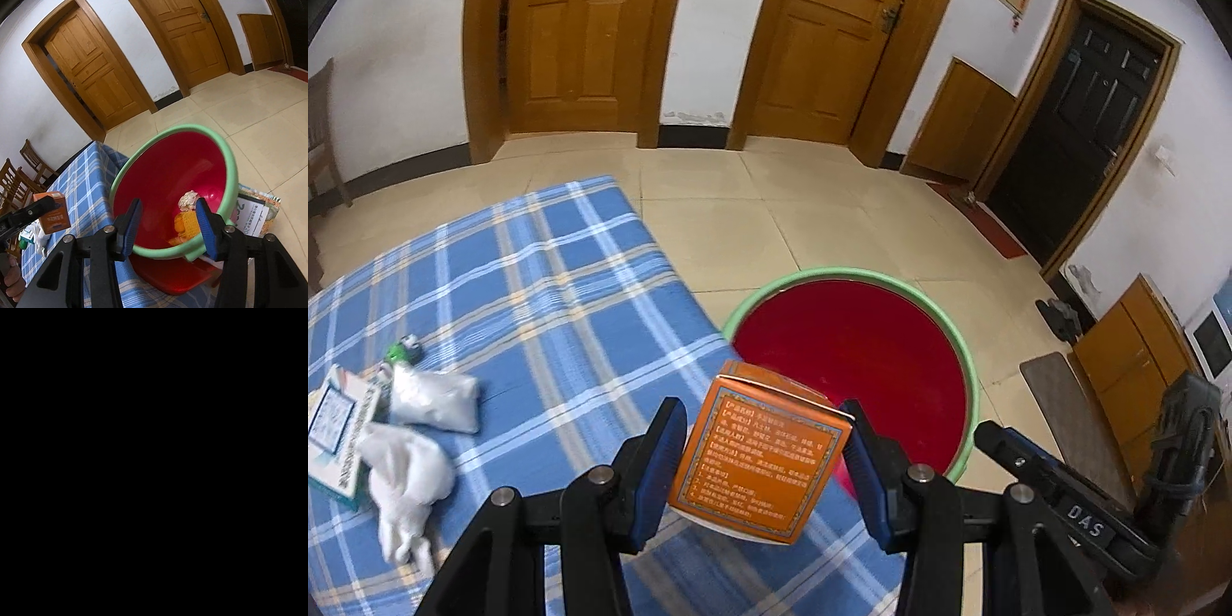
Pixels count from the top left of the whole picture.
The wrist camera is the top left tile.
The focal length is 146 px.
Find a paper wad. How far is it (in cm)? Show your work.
Pixel: (188, 200)
Edge pixels: (183, 211), (193, 190)
Span in the image = √((193 − 183)² + (211 − 190)²) = 23 px
True span ≈ 7.3 cm
Distance = focal length × true span / span in the image = 146 × 7.3 / 23 = 46.3 cm
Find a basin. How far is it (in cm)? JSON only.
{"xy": [231, 166], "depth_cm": 18.1}
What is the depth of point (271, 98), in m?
1.01
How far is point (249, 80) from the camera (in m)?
1.36
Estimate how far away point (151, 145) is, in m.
0.33
